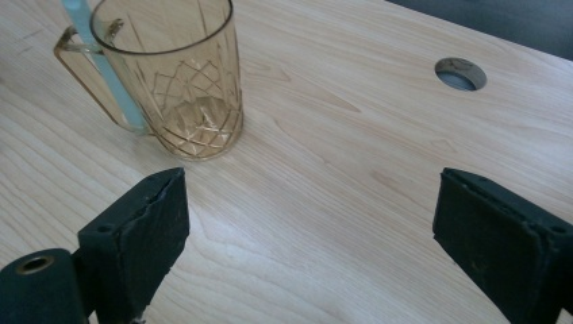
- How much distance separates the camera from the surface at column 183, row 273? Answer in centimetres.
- 18.2 cm, roughly.
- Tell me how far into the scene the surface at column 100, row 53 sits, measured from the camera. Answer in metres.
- The camera is 0.165 m from the surface at column 100, row 53.
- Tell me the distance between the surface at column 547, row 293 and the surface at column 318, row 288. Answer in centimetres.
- roughly 13.1 cm
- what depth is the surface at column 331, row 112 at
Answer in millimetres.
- Estimated at 258 mm.
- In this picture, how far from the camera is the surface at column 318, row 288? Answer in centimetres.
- Approximately 17.8 cm.
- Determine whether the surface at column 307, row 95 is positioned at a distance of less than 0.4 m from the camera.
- Yes
